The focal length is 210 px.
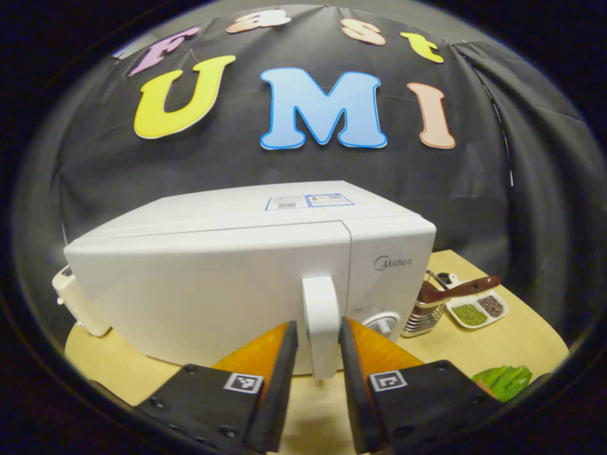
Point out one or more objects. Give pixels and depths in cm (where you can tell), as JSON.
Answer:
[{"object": "microwave oven", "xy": [215, 277], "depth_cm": 12.7}, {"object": "wire basket", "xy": [425, 313]}]

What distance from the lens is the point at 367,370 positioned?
65 millimetres

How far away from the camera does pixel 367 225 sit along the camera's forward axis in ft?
0.442

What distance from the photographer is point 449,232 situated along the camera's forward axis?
58.6 centimetres

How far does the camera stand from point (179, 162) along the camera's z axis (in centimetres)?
45.5

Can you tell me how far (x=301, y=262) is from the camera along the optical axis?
0.128 meters

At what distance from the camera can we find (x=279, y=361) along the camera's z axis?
0.255 ft

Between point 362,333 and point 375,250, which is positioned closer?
point 362,333

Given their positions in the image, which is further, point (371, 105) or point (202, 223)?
point (371, 105)

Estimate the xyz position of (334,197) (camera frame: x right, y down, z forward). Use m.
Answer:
(0.035, -0.039, 0.226)

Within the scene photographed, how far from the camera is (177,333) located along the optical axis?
0.496 ft

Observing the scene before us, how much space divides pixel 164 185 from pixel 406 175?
0.712m

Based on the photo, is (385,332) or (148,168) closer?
(385,332)

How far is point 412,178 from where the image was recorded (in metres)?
0.546

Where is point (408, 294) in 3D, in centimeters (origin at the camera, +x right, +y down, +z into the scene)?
(9.3, 6.8, 15.5)

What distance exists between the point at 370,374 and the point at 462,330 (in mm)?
378

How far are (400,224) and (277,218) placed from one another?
0.094 metres

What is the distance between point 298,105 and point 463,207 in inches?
26.48
